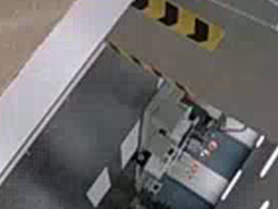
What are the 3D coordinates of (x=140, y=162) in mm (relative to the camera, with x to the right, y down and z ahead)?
(11, 1280, 9481)

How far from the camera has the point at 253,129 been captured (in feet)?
9.77

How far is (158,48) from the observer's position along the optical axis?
2.79 metres

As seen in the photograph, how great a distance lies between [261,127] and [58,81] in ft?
8.07

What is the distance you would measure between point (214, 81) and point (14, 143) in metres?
2.26

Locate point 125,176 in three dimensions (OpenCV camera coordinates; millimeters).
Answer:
(-336, 1624, 9665)

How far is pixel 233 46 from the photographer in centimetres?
237.0

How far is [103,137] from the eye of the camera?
17.703 feet

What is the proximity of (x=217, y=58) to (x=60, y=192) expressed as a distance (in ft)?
10.26

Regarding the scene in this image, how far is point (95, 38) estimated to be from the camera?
2.154ft

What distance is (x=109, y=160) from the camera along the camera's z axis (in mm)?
6679

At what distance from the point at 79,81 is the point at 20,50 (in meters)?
2.99

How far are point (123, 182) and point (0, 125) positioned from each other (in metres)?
9.69

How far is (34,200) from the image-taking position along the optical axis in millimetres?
4191

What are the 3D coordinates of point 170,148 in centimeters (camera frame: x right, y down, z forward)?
(61.4, 92.9, 909.1)

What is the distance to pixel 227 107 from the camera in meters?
2.96

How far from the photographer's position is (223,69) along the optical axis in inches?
100.81

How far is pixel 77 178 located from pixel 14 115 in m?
5.05
